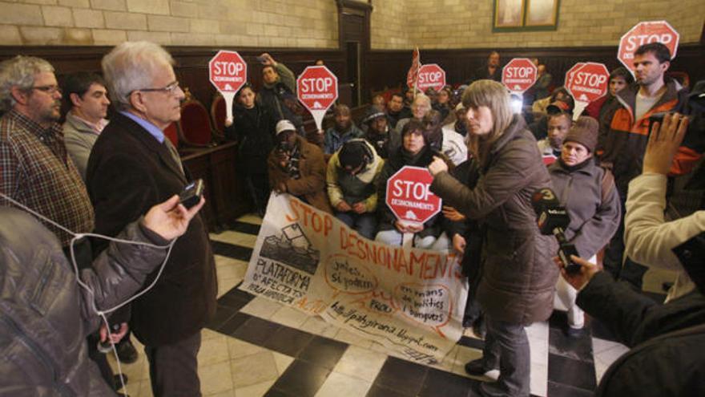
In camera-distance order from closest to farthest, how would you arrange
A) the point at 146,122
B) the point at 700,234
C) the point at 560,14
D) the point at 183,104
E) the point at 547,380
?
1. the point at 700,234
2. the point at 146,122
3. the point at 547,380
4. the point at 183,104
5. the point at 560,14

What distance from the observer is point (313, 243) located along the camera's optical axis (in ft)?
10.8

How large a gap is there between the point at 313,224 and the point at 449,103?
13.6ft

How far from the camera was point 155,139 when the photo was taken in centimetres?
153

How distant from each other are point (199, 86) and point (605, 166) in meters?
4.83

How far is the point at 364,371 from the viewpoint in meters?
2.45

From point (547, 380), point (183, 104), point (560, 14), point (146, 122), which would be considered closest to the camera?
point (146, 122)

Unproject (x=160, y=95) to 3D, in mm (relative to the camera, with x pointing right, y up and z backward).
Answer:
(-733, 395, -1500)

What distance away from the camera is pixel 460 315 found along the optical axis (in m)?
2.69

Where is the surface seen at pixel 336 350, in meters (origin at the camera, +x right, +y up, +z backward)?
(-0.11, -1.02, -2.64)

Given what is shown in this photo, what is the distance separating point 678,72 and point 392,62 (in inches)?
255

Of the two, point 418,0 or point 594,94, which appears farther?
point 418,0

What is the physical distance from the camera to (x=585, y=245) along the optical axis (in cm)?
240

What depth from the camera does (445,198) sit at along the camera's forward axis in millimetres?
1862

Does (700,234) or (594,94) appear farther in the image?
(594,94)

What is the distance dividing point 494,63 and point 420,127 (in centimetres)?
683

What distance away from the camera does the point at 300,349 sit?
2680 millimetres

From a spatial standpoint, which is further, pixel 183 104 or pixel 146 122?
pixel 183 104

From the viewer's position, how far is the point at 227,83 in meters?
4.38

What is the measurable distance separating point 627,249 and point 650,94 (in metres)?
2.80

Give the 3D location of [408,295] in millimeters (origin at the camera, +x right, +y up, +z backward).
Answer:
(403, -702, -2842)

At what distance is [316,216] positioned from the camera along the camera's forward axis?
323 cm

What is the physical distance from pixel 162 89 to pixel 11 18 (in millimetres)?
3214
